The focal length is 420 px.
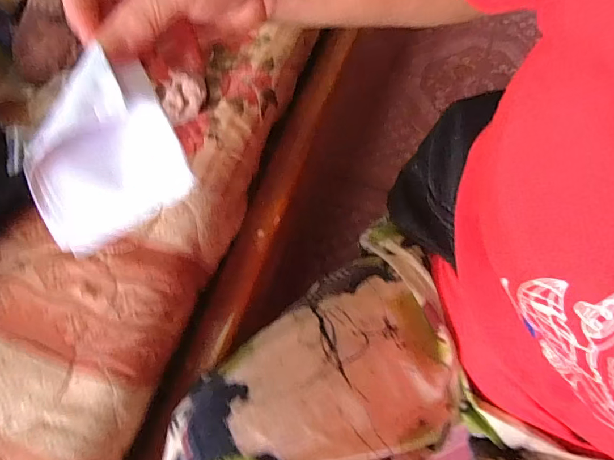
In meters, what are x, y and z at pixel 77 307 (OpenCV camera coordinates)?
(-0.159, 0.054, 0.285)

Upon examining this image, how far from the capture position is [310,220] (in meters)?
0.788

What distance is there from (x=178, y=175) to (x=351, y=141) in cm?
64.7

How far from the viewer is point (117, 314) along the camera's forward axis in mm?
284

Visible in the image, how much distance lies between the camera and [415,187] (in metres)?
0.468

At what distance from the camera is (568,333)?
203mm

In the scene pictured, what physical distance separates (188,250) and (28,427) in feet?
0.487

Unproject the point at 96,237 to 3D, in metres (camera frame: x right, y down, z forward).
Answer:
(-0.107, 0.004, 0.209)

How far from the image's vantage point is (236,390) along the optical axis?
0.280 m

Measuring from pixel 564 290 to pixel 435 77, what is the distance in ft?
2.680

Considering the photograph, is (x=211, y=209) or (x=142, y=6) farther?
(x=211, y=209)

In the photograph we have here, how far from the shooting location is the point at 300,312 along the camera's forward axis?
34.7 centimetres

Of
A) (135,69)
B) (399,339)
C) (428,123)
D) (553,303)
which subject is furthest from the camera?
(428,123)

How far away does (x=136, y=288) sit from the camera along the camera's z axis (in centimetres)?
29.2

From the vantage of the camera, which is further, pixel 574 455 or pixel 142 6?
pixel 574 455

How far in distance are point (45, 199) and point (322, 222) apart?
1.987 ft

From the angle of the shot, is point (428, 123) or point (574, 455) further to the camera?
point (428, 123)

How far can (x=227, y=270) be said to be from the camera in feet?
1.217

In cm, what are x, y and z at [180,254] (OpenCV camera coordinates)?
(-9.4, 1.8, 30.7)

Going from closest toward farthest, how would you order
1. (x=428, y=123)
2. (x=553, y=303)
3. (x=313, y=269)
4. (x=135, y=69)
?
1. (x=553, y=303)
2. (x=135, y=69)
3. (x=313, y=269)
4. (x=428, y=123)

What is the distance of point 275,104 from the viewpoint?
1.242 ft

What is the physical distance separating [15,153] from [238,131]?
0.168 metres

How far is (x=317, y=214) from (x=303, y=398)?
0.535 metres
